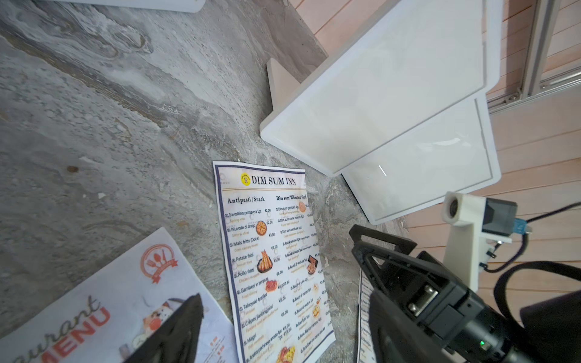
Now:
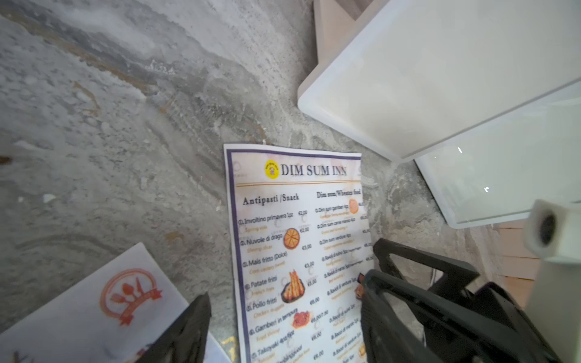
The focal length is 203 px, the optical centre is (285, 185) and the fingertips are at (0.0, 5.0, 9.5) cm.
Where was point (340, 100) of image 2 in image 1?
[290, 132]
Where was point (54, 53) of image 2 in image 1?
[102, 99]
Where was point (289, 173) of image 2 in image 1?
[257, 182]
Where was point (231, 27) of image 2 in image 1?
[213, 82]
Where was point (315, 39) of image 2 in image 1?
[269, 90]
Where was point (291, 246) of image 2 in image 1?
[261, 233]
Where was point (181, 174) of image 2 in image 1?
[185, 182]
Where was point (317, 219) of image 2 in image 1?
[278, 215]
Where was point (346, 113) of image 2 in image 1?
[294, 141]
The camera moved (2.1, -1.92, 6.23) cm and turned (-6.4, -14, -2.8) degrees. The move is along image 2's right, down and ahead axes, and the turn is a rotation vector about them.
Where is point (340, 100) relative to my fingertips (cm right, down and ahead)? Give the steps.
Match in image 1: (290, 132)
Lens distortion: small
Without the rotation = (290, 132) rotated by (6.4, 14, 2.8) degrees = (346, 106)
Shift in x = 346 - 340 = 6 px, too small to triangulate
Depth by eye ≈ 16.2 cm
Right of the camera ≈ 4.4 cm
Down from the camera ≈ -6.3 cm
Offset = (right, down, depth) - fingertips = (4.4, -6.3, 16.2) - (0.0, 5.0, 9.5) = (4.4, -11.3, 6.7) cm
Between the fingers? no
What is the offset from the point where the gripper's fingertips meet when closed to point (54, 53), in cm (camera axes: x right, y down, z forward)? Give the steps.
Match in image 1: (102, 99)
Lens distortion: small
Without the rotation = (102, 99) rotated by (6.4, 14, 2.8) degrees = (175, 81)
Shift in x = 175 - 54 = 121 px
Pixels from centre = 175 - 285 = -110 px
Depth = (focal length · move right - pixels from centre · move ahead) / shift = (203 · 2.1 - (-110) · 6.23) / 121 = (426.3 - (-685.3)) / 121 = 1111.6 / 121 = 9.2 cm
Right of the camera ≈ -10.4 cm
Down from the camera ≈ -5.6 cm
Offset = (right, down, depth) - fingertips = (-10.4, -5.6, 9.2) - (0.0, 5.0, 9.5) = (-10.4, -10.6, -0.3) cm
Between the fingers? no
